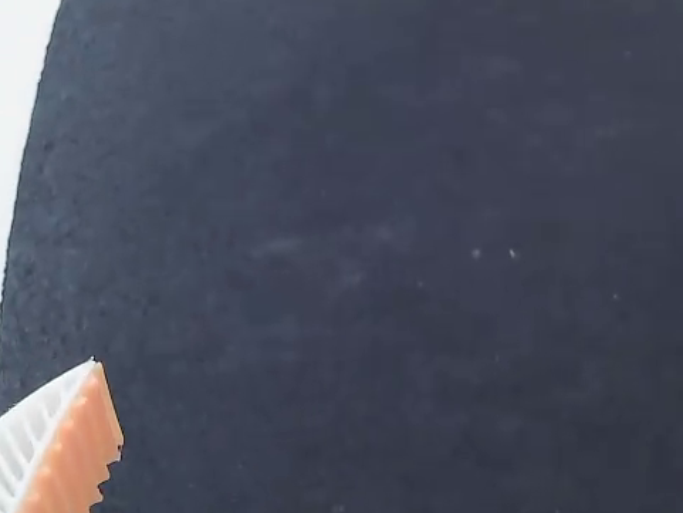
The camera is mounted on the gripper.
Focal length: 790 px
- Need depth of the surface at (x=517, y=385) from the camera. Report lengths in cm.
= 38
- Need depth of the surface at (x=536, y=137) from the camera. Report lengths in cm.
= 46
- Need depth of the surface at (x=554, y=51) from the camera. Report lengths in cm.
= 49
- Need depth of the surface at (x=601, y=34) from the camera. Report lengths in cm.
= 50
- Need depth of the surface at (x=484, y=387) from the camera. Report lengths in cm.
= 39
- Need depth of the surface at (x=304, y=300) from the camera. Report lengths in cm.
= 42
